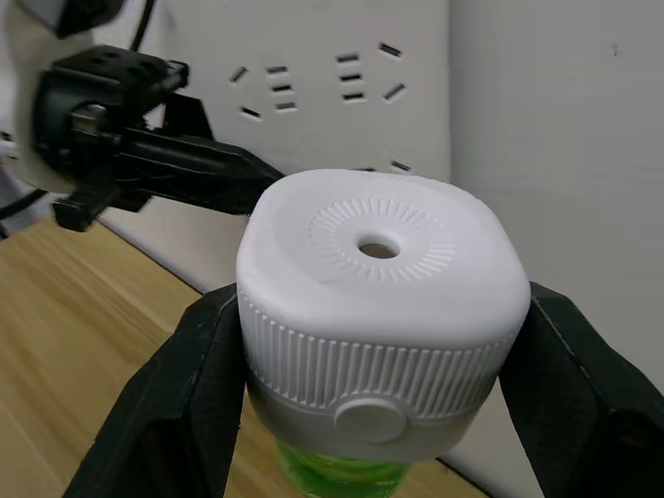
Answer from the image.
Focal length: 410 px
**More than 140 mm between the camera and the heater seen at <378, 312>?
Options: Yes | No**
No

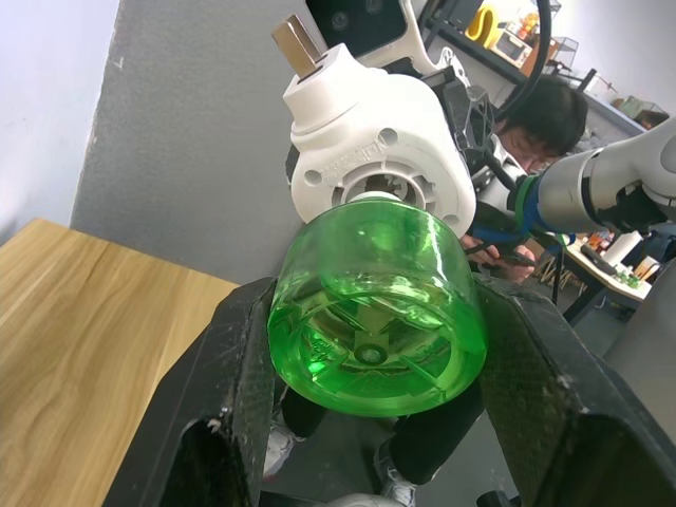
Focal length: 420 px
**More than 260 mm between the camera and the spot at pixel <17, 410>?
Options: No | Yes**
Yes

